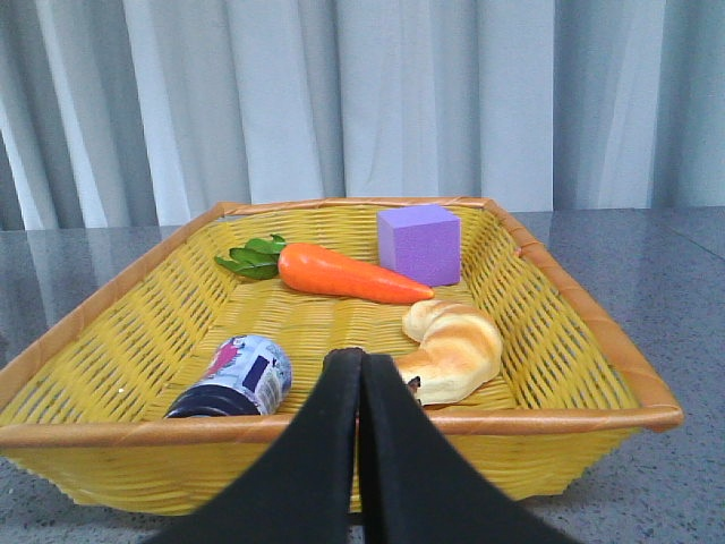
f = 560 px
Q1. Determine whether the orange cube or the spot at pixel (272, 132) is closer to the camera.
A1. Orange cube not visible

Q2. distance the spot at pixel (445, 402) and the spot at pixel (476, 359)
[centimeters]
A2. ~3.0 centimetres

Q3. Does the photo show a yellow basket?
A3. Yes

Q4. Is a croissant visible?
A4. Yes

